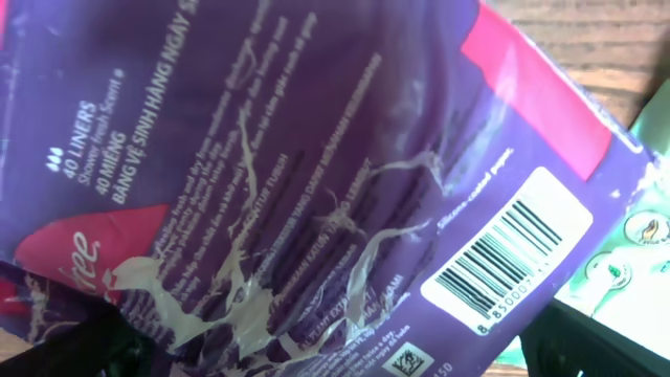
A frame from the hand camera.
I want to know how far pixel (332, 298) is from the camera.
6.5 cm
i need the depth for pixel (166, 252)
6.4 cm
Which one's nearer, pixel (599, 272) or pixel (312, 220)?
pixel (312, 220)
Camera distance of the purple liner packet @ (313, 157)?
5.9 cm
Please compute the straight-line distance between pixel (166, 252) and the purple liner packet @ (313, 157).
3.3 cm
please estimate depth for pixel (576, 133)
6.0 cm
